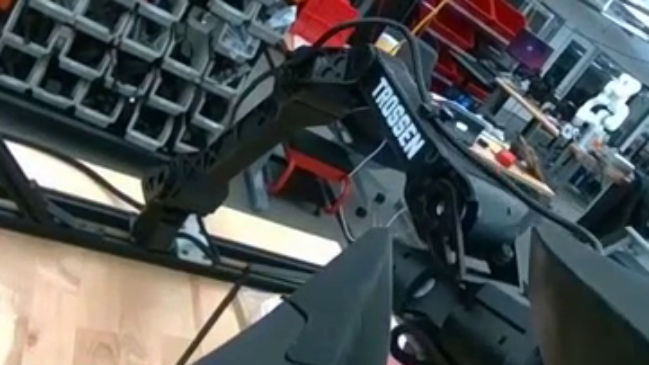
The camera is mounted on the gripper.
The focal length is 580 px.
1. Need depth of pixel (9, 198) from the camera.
74.3cm
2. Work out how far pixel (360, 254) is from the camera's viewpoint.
9.2cm
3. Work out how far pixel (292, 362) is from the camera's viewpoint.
6.1cm
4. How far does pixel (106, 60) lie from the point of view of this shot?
219.6cm
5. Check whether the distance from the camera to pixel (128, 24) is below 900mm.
No
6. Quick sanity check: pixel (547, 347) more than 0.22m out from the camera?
No
